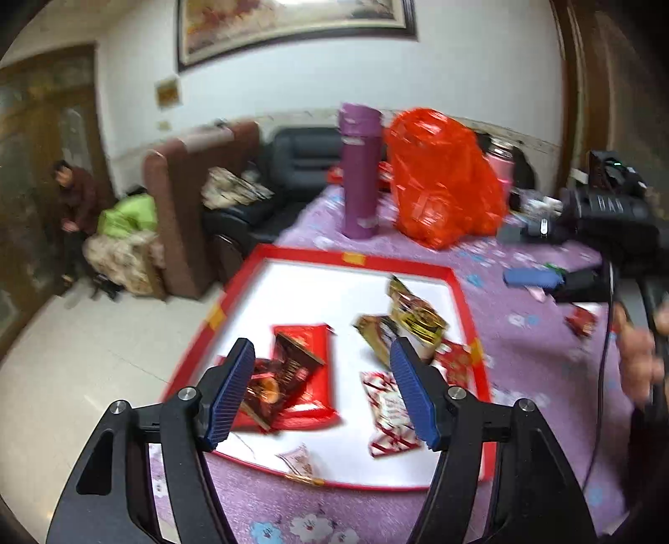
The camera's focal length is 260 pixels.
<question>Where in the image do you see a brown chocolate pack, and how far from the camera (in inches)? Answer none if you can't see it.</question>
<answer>284,377, 7.2 in</answer>
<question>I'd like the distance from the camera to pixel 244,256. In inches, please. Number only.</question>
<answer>52.5</answer>
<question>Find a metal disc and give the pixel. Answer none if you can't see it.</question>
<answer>none</answer>
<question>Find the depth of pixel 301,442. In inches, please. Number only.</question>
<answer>6.4</answer>
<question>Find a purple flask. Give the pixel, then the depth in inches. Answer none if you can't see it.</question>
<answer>361,172, 14.3 in</answer>
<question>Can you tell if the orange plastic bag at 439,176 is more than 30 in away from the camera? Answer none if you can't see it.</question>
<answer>No.</answer>
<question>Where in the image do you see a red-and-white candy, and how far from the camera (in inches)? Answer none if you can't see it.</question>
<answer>389,408, 6.6 in</answer>
